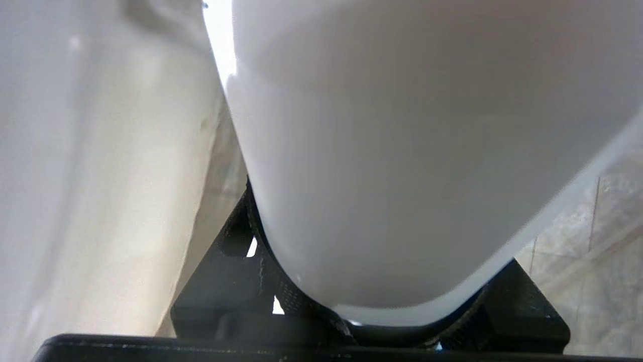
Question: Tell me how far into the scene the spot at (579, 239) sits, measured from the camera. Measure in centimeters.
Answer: around 49.1 centimeters

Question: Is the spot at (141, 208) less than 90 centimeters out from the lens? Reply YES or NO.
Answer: YES

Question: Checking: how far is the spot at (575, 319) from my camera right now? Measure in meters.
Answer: around 0.473 meters

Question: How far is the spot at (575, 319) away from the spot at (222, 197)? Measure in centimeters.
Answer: around 56.7 centimeters

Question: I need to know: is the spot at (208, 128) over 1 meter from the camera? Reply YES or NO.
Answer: NO

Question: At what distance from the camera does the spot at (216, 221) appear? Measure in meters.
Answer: around 0.514 meters

